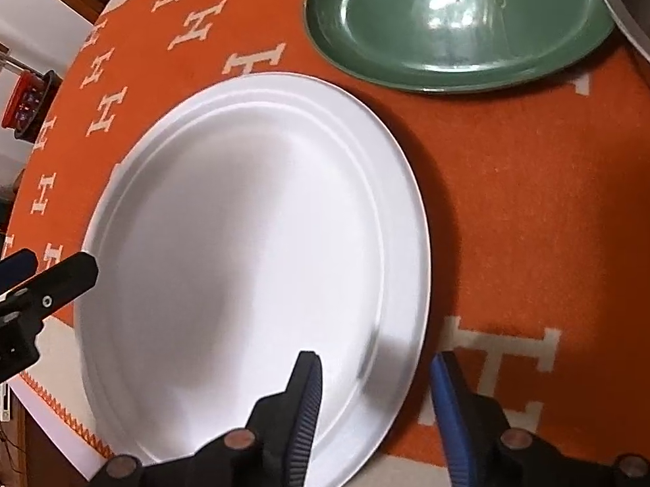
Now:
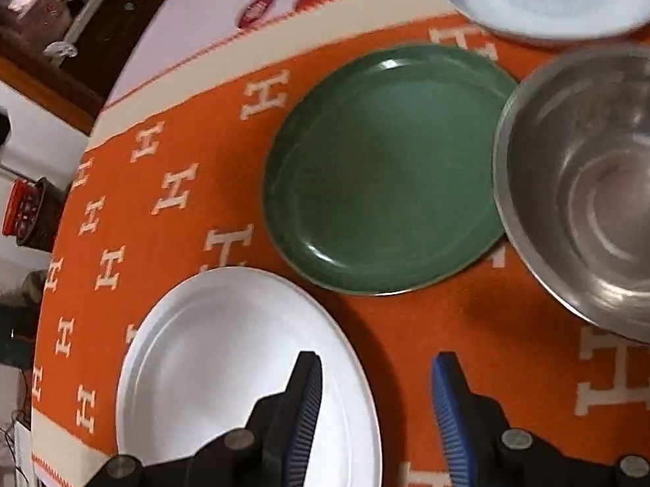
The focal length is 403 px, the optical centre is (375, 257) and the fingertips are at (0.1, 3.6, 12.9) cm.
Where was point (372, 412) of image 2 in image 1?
[423, 235]
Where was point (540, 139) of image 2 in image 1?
out of view
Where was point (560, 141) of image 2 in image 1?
out of view
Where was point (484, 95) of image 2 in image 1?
out of view
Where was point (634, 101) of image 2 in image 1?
out of view
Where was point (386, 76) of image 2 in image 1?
out of view
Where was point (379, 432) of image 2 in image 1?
[429, 262]
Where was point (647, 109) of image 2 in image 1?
out of view
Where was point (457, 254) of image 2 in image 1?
[536, 70]
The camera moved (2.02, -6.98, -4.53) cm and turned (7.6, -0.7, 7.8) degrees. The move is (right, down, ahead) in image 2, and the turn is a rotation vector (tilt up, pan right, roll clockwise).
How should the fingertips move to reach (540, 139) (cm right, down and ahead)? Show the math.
Same point in image 1: out of view, so can't triangulate
Estimated depth ≈ 18.3 cm
Right of the camera ≈ 8.2 cm
Down from the camera ≈ -5.9 cm
From the fingertips = (right, down, depth) − fingertips = (8.2, -5.9, 18.3) − (0.1, 3.6, 12.9) = (8.1, -9.5, 5.4) cm
Between the fingers? no
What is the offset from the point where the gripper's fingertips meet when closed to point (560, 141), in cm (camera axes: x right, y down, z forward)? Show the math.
Same point in image 1: out of view, so can't triangulate
Estimated depth ≈ 18.8 cm
Right of the camera ≈ 9.6 cm
Down from the camera ≈ -6.0 cm
From the fingertips = (right, down, depth) − fingertips = (9.6, -6.0, 18.8) − (0.1, 3.6, 12.9) = (9.5, -9.6, 5.9) cm
Between the fingers? no
